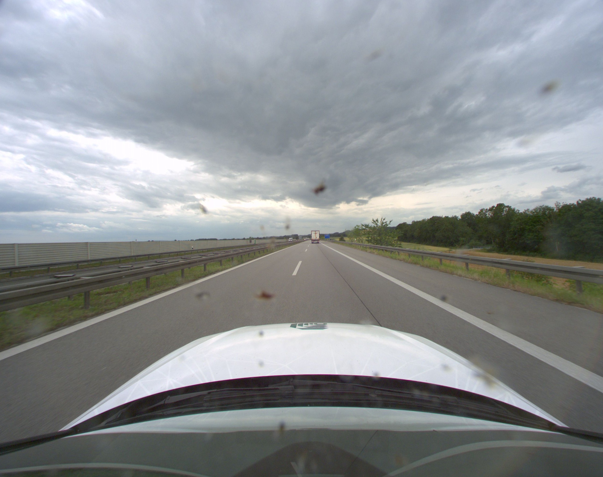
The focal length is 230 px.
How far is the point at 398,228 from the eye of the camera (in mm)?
37502

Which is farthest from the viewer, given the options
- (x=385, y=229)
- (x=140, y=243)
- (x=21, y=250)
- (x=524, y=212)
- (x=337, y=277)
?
(x=524, y=212)

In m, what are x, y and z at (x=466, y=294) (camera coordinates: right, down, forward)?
(4.18, 1.47, 5.88)

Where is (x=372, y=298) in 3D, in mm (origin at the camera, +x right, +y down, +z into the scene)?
(1654, 1503, 5618)

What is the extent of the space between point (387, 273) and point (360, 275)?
1.30 metres

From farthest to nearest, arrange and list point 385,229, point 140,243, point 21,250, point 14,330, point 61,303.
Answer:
1. point 385,229
2. point 140,243
3. point 21,250
4. point 61,303
5. point 14,330

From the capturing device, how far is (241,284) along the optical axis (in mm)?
7678

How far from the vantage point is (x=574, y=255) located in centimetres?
6403

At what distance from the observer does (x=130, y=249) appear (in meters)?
25.4

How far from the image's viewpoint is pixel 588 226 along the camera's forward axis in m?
58.5

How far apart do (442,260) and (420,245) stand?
13114mm

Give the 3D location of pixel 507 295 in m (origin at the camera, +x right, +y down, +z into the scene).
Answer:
(5.05, 1.44, 5.63)

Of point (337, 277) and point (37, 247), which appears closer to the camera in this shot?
point (337, 277)

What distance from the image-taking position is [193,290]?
22.2 feet

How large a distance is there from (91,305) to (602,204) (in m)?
98.9

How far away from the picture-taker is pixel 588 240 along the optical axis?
59.2 m

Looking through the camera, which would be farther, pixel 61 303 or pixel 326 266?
pixel 326 266

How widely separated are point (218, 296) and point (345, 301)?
11.0 ft

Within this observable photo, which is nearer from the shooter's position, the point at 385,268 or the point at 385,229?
the point at 385,268

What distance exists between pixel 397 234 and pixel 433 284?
3291 centimetres

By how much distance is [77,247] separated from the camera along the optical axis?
64.1ft

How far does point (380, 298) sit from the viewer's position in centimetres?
558

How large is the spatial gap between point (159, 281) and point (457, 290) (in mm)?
9747
